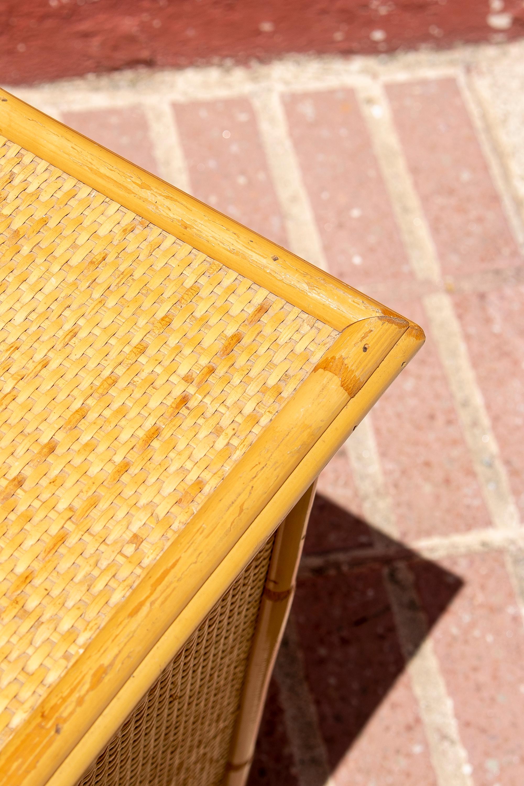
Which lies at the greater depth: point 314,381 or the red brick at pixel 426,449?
The red brick at pixel 426,449 lies farther out.
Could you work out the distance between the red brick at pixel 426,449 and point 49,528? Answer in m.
The distance is about 0.510 m.
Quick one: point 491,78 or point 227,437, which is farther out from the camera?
Point 491,78, I'd say.
